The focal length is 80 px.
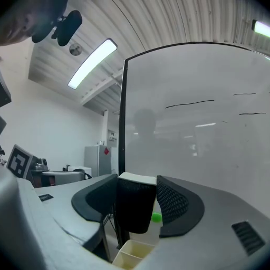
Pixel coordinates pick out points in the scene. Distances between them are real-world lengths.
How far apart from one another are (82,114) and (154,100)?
270.3cm

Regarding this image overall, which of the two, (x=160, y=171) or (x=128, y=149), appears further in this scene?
(x=128, y=149)

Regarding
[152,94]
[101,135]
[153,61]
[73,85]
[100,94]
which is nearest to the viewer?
[152,94]

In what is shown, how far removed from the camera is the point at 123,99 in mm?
250

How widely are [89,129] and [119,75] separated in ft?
6.009

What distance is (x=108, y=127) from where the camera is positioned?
2800 millimetres

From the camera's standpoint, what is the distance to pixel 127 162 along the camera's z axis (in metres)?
0.193

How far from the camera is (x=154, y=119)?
188mm

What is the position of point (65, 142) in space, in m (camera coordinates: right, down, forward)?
(-1.857, 0.208, 1.762)

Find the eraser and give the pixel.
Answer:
[135, 206]

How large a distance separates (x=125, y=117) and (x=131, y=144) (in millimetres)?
83

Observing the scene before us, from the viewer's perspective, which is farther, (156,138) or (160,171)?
(156,138)

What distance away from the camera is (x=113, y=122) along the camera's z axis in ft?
9.870

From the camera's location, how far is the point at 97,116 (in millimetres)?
2679

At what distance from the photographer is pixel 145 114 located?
0.202 m

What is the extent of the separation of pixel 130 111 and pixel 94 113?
9.292 feet

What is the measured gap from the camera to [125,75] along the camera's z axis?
28.7 centimetres

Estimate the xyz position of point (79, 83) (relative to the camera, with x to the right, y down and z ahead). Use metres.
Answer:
(-1.059, -0.982, 1.192)
